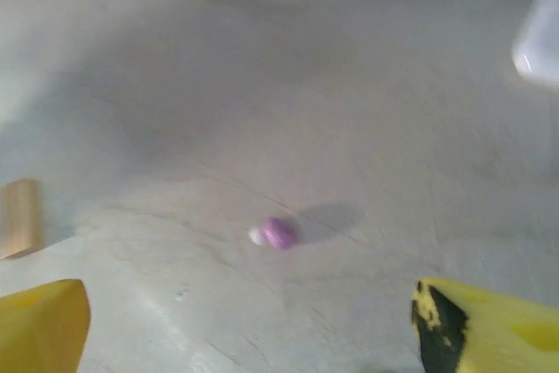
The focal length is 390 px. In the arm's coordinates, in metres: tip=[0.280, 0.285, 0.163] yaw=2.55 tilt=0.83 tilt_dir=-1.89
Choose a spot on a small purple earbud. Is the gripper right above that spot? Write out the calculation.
Small purple earbud: pixel (277, 233)
Where the gripper would land: (321, 290)
Gap right in the picture ≈ -0.023 m
Gap up in the picture ≈ 0.033 m
Picture right, in the arm's axes = (cos(yaw), sin(yaw)) = (cos(2.55), sin(2.55)) = (-0.830, 0.558)
Picture up, in the arm's axes = (-sin(yaw), cos(yaw)) = (-0.558, -0.830)
Move = gap right * picture right + gap up * picture up = -0.023 * (-0.830, 0.558) + 0.033 * (-0.558, -0.830) = (0.001, -0.040) m
Target = tip + move = (0.280, 0.285) + (0.001, -0.040) = (0.281, 0.245) m
Length of the move = sqrt(0.001^2 + (-0.040)^2) = 0.040 m
Lined up (within 0.02 m)? 0.040 >= 0.02, so no
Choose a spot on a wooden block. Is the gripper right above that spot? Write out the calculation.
Wooden block: pixel (19, 216)
Where the gripper would land: (321, 290)
Gap right in the picture ≈ -0.232 m
Gap up in the picture ≈ 0.055 m
Picture right, in the arm's axes = (cos(yaw), sin(yaw)) = (cos(2.55), sin(2.55)) = (-0.830, 0.558)
Picture up, in the arm's axes = (-sin(yaw), cos(yaw)) = (-0.558, -0.830)
Move = gap right * picture right + gap up * picture up = -0.232 * (-0.830, 0.558) + 0.055 * (-0.558, -0.830) = (0.162, -0.175) m
Target = tip + move = (0.280, 0.285) + (0.162, -0.175) = (0.442, 0.110) m
Length of the move = sqrt(0.162^2 + (-0.175)^2) = 0.238 m
Lined up (within 0.02 m)? 0.238 >= 0.02, so no
